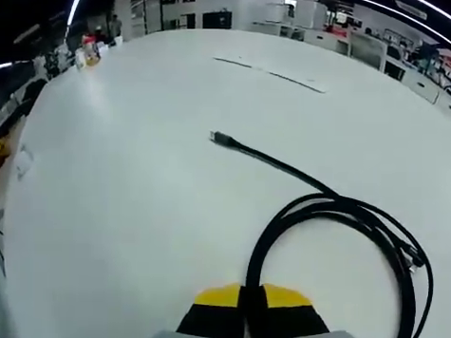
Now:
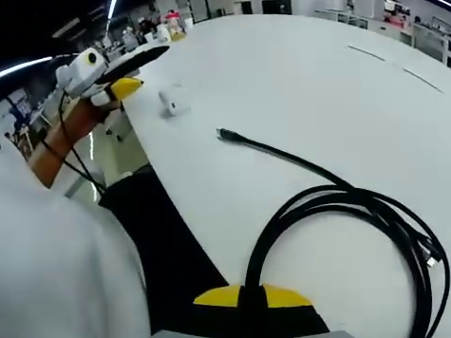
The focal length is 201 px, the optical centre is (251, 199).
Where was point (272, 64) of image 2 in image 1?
[105, 103]
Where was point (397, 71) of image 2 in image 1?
[254, 78]
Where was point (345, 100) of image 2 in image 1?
[118, 143]
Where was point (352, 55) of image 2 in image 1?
[206, 70]
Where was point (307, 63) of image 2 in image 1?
[135, 95]
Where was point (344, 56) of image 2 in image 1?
[191, 74]
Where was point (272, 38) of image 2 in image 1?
[147, 63]
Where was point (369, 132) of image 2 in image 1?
[106, 186]
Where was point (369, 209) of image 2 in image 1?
moved
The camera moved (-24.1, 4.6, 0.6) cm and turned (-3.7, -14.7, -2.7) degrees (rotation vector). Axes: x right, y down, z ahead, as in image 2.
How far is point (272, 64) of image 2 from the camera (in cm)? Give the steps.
Same point in image 1: (105, 103)
Lens distortion: too large to triangulate
Estimated depth ≈ 33.0 cm
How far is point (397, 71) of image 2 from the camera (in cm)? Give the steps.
Same point in image 1: (254, 78)
Lens distortion: too large to triangulate
Estimated depth ≈ 30.4 cm
